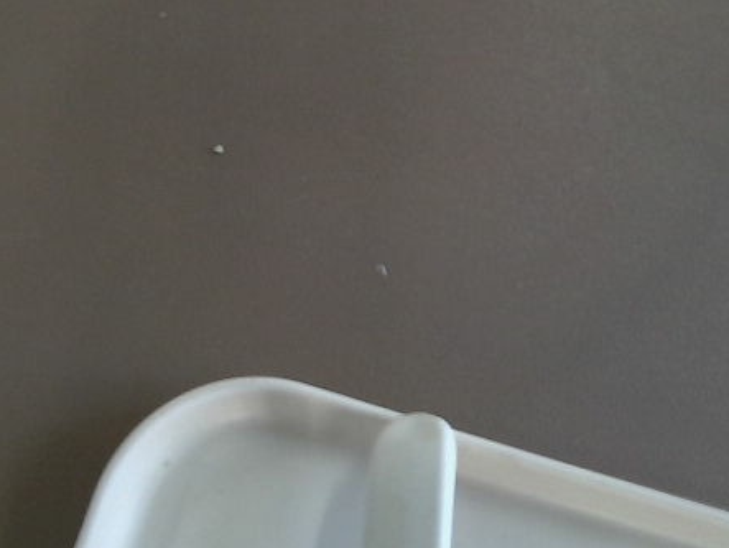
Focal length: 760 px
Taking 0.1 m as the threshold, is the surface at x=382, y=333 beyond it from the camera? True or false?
True.
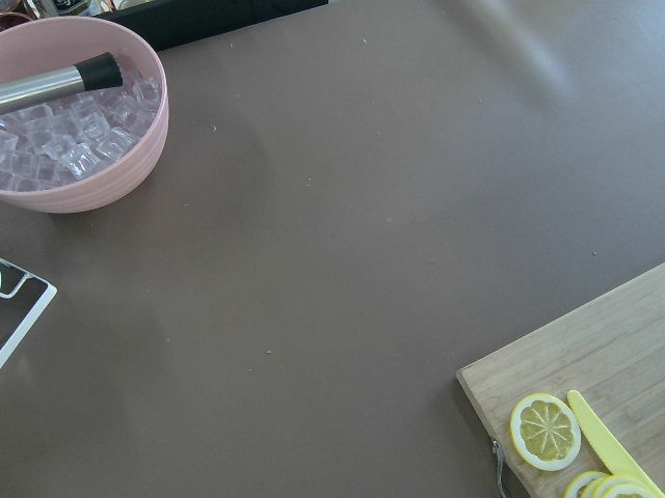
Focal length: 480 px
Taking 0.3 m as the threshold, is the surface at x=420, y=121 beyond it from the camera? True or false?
True.
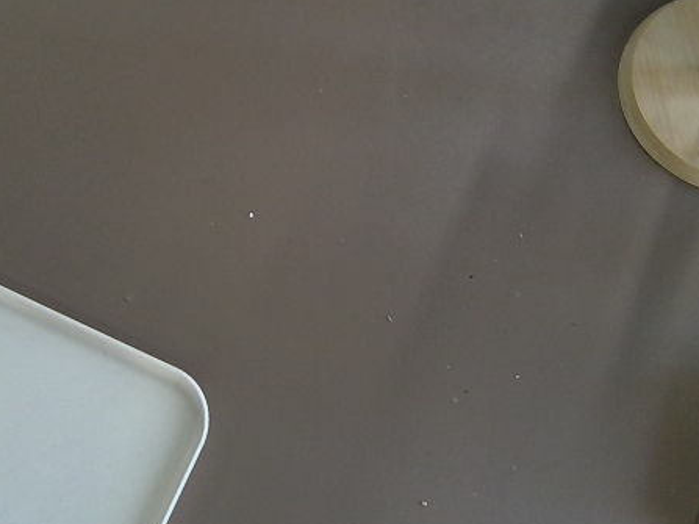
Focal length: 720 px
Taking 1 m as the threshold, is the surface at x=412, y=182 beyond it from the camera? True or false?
False.
